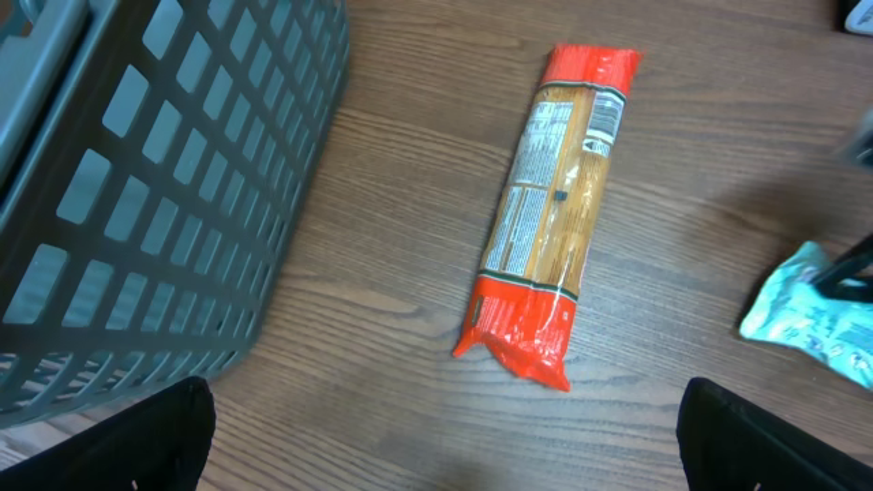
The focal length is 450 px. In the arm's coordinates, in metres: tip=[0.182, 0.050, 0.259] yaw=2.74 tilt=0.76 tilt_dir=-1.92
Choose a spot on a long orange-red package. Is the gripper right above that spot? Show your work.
Long orange-red package: pixel (528, 281)
Going straight down, the gripper lands at: (450, 388)
Gap right in the image ≈ 0.059 m
Gap up in the image ≈ 0.077 m
Image right, in the arm's axes = (cos(yaw), sin(yaw)) = (cos(2.74), sin(2.74)) = (-0.920, 0.391)
Image up, in the arm's axes = (-sin(yaw), cos(yaw)) = (-0.391, -0.920)
Move = gap right · image right + gap up · image up = 0.059 · (-0.920, 0.391) + 0.077 · (-0.391, -0.920) = (-0.084, -0.048) m
Target = tip + move = (0.182, 0.050) + (-0.084, -0.048) = (0.098, 0.002) m
Distance to move = √((-0.084)² + (-0.048)²) = 0.097 m
Lined up (within 0.02 m)? 0.097 ≥ 0.02, so no
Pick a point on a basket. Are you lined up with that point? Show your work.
Basket: pixel (171, 96)
Going straight down, the gripper lands at: (450, 388)
Gap right in the image ≈ -0.115 m
Gap up in the image ≈ 0.116 m
Image right, in the arm's axes = (cos(yaw), sin(yaw)) = (cos(2.74), sin(2.74)) = (-0.920, 0.391)
Image up, in the arm's axes = (-sin(yaw), cos(yaw)) = (-0.391, -0.920)
Move = gap right · image right + gap up · image up = -0.115 · (-0.920, 0.391) + 0.116 · (-0.391, -0.920) = (0.060, -0.152) m
Target = tip + move = (0.182, 0.050) + (0.060, -0.152) = (0.242, -0.102) m
Distance to move = √(0.060² + (-0.152)²) = 0.163 m
Lined up (within 0.02 m)? 0.163 ≥ 0.02, so no
